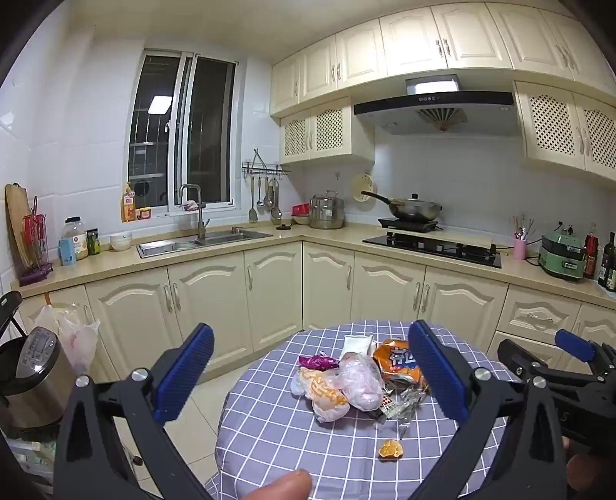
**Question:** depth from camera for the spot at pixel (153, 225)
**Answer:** around 4.5 feet

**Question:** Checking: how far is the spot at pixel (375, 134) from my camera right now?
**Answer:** around 5.3 feet

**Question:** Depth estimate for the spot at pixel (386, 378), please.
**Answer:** around 1.2 feet

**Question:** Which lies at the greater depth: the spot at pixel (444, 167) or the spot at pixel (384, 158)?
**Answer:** the spot at pixel (384, 158)

